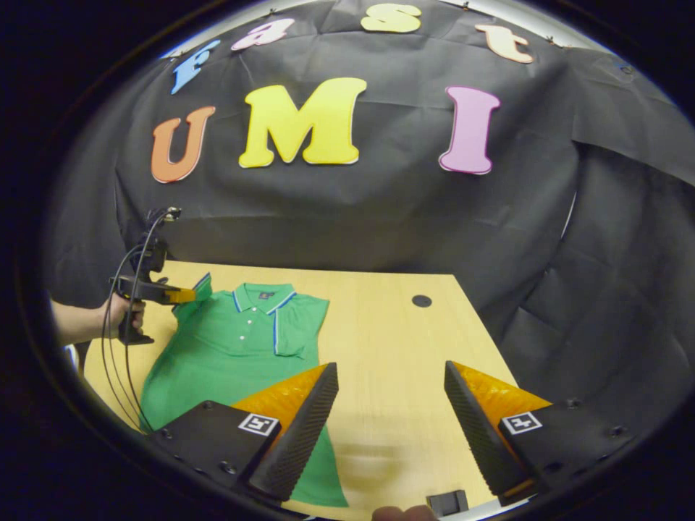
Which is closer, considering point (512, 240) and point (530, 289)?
point (512, 240)

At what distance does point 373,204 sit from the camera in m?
0.60

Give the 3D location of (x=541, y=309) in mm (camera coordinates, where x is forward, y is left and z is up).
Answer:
(586, -677, -197)

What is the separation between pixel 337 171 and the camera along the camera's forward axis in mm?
572

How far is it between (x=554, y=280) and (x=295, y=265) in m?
0.88

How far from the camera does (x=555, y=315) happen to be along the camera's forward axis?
0.52 meters

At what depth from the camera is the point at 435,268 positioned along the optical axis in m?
0.69

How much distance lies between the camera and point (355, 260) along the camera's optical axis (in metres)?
0.71

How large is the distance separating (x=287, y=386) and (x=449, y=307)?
1.738 feet

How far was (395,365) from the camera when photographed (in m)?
0.39

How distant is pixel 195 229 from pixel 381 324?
697mm

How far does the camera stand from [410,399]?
314mm

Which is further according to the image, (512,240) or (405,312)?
(512,240)

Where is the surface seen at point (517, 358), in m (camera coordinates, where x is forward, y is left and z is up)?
(0.648, -0.647, -0.444)

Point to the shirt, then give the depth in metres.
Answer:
(235, 354), 0.401 metres

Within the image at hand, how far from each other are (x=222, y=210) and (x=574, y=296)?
1166 mm

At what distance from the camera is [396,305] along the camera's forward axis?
22.16 inches

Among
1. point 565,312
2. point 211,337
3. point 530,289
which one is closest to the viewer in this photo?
point 211,337
